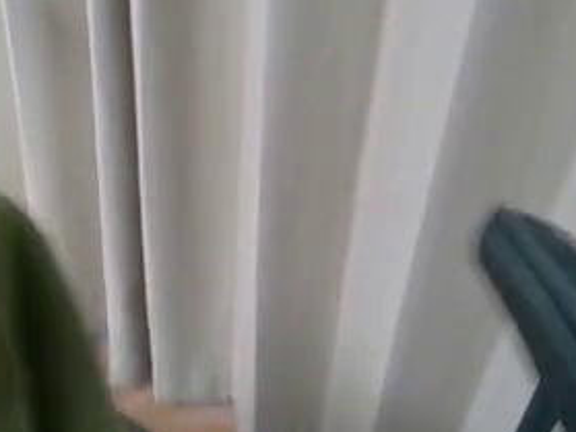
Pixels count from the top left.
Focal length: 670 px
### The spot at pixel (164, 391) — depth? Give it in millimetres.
1083 millimetres

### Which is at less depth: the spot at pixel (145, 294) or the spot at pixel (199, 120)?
the spot at pixel (199, 120)

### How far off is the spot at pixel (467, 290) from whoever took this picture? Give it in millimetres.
798 millimetres

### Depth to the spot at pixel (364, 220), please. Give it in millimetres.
783 millimetres

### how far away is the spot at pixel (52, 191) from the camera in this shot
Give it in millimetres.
947 millimetres

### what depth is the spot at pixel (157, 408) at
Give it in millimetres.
1081 millimetres

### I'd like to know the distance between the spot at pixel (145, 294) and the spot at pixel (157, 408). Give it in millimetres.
194 millimetres

